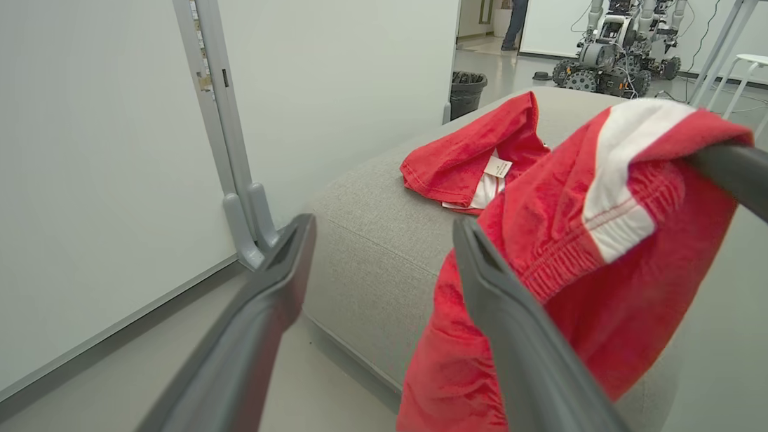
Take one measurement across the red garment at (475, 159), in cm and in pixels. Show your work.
True size ~ 17.6 cm
Edges: (416, 191), (535, 128)
Apparent size = sqrt((535 - 416)**2 + (191 - 128)**2) = 135 px
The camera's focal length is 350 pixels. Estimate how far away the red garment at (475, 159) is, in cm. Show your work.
Distance from the camera = focal length * true size / apparent size = 350 * 17.6 / 135 = 45.6 cm
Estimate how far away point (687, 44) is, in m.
2.896
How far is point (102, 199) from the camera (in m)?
0.585
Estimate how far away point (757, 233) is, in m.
0.928
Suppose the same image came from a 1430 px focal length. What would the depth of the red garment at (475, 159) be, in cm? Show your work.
Distance from the camera = focal length * true size / apparent size = 1430 * 17.6 / 135 = 186.4 cm
